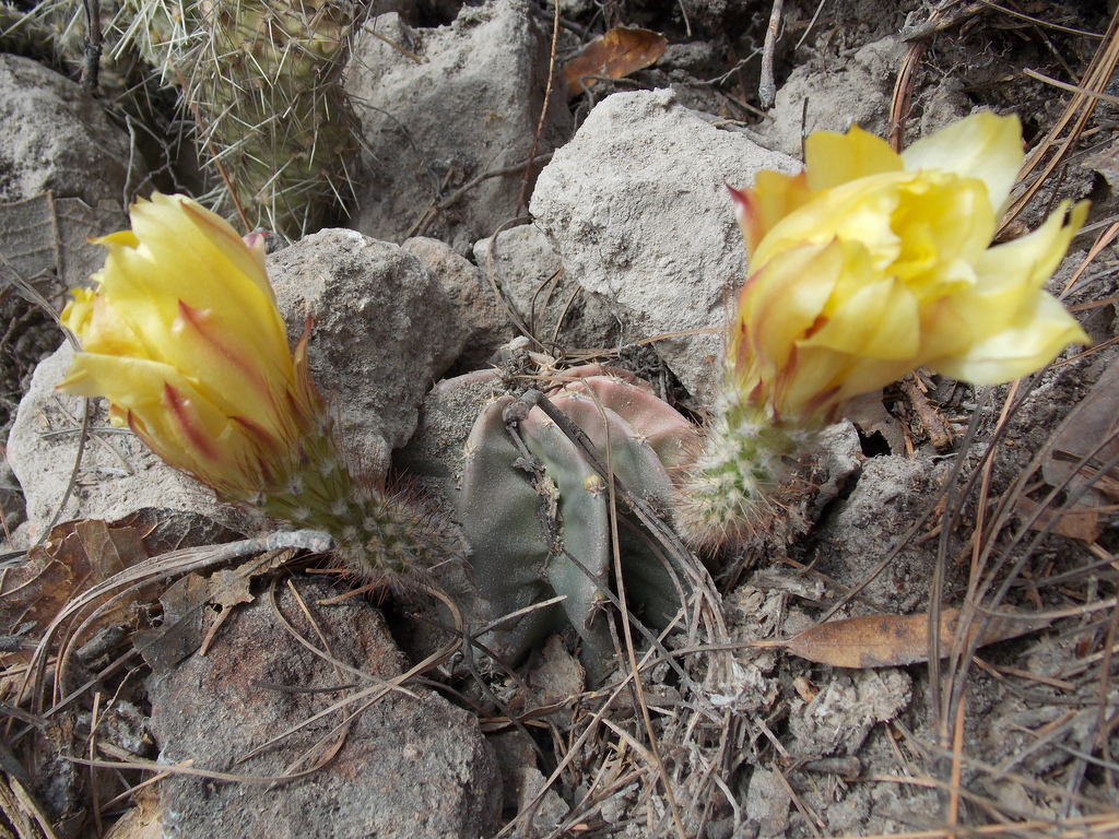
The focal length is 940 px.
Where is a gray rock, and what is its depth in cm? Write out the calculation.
Position in the image: (346, 365)
Opposite edges: (25, 493), (445, 300)
Size in the image = √((445 − 25)² + (493 − 300)²) = 462 px
Physical size ≈ 11.3 cm
Distance = focal length × physical size / size in the image = 940 × 11.3 / 462 = 23.0 cm
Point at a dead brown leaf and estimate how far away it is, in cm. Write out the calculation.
Position in the image: (891, 638)
Opposite edges: (752, 645), (1047, 624)
Size in the image = √((1047 − 752)² + (645 − 624)²) = 296 px
Physical size ≈ 5.9 cm
Distance = focal length × physical size / size in the image = 940 × 5.9 / 296 = 18.7 cm
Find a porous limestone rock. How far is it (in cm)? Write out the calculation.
Position in the image: (656, 224)
Opposite edges: (620, 94), (703, 403)
Size in the image = √((703 − 620)² + (403 − 94)²) = 320 px
Physical size ≈ 8.0 cm
Distance = focal length × physical size / size in the image = 940 × 8.0 / 320 = 23.5 cm
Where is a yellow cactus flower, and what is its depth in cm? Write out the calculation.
Position in the image: (871, 300)
Opposite edges: (676, 512), (1019, 150)
Size in the image = √((1019 − 676)² + (512 − 150)²) = 499 px
Physical size ≈ 7.6 cm
Distance = focal length × physical size / size in the image = 940 × 7.6 / 499 = 14.3 cm
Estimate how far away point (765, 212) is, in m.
0.157
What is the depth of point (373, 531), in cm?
19.7
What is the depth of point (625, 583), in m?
0.223
